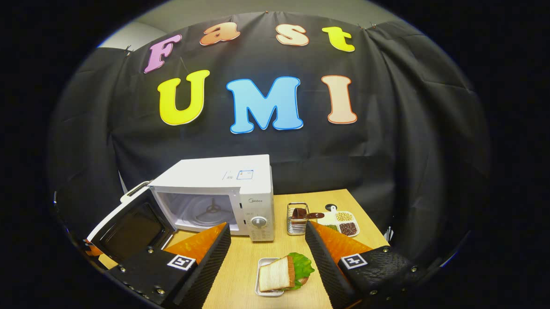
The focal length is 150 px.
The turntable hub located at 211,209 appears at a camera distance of 510 millimetres.
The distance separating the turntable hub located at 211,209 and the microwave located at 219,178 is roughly 196 millimetres.
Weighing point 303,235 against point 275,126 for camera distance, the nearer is point 303,235.
